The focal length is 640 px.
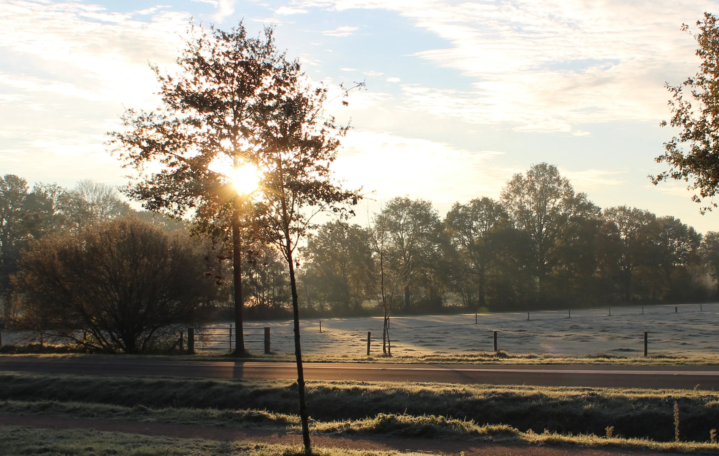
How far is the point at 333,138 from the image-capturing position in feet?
42.1

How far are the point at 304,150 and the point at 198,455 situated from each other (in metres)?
4.57

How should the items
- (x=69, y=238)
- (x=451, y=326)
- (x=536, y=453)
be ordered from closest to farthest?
(x=536, y=453), (x=69, y=238), (x=451, y=326)

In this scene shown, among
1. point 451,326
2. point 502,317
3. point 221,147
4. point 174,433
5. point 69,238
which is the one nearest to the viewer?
point 174,433

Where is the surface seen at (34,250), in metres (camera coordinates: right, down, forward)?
(-16.03, 1.10, 31.68)

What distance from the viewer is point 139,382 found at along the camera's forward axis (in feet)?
57.6

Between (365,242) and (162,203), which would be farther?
(365,242)

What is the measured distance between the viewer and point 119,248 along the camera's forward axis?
3152 centimetres

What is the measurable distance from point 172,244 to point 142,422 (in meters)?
20.9

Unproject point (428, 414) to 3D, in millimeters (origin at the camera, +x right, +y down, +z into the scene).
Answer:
(1399, 3785, 13161)

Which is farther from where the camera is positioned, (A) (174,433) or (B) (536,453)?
(A) (174,433)

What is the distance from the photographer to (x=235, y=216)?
14.6 m

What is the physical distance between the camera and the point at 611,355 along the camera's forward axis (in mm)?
27645

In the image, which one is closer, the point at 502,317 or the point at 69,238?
the point at 69,238

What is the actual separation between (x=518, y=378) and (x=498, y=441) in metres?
6.83

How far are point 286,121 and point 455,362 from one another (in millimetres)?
15689

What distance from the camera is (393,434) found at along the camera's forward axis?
1112cm

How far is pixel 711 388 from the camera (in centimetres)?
1427

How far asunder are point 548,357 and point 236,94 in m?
16.7

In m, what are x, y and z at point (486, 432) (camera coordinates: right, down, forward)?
(2.12, 3.42, 10.85)

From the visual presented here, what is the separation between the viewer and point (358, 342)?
3989cm

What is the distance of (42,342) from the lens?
32051mm

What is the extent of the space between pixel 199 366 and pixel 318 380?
742 cm
